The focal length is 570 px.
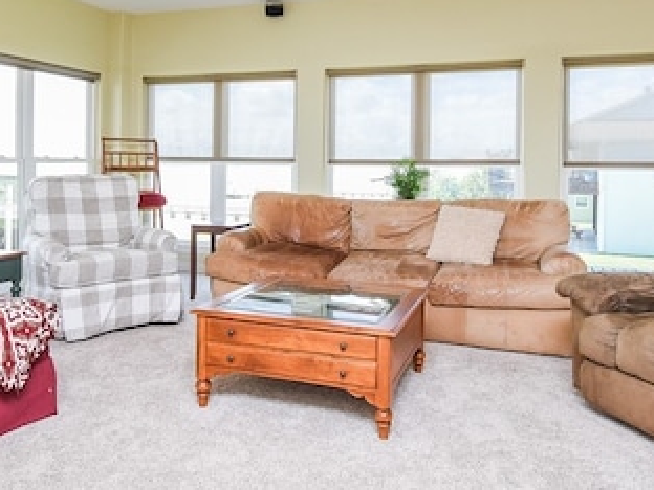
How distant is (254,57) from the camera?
5.34m

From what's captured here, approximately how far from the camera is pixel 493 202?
425cm

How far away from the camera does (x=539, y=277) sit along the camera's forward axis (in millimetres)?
3613

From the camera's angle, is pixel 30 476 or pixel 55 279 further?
pixel 55 279

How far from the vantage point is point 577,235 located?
4913 millimetres

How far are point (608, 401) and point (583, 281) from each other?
0.54 metres

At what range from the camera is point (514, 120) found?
16.0 feet

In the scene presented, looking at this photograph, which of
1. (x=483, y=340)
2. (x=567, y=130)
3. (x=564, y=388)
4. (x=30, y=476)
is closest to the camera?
(x=30, y=476)

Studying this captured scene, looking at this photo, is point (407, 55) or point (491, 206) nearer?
point (491, 206)

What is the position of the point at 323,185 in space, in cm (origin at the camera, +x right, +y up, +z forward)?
(-4, 59, 541)

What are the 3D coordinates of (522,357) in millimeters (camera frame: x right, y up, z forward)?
(1145, -633, 3540)

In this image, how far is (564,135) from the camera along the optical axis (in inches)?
187

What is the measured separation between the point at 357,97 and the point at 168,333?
9.27ft

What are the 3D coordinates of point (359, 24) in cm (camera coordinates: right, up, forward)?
(29, 205, 504)

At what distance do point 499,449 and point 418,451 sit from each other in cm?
33

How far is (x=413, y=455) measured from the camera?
2355mm

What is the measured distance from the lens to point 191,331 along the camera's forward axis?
12.5ft

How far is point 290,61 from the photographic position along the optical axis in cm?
526

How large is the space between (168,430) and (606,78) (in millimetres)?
4219

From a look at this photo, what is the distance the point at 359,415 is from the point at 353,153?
3.15m

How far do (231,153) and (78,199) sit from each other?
195cm

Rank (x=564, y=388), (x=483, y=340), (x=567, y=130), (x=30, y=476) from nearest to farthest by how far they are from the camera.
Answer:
(x=30, y=476)
(x=564, y=388)
(x=483, y=340)
(x=567, y=130)

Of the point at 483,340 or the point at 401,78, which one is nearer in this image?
the point at 483,340
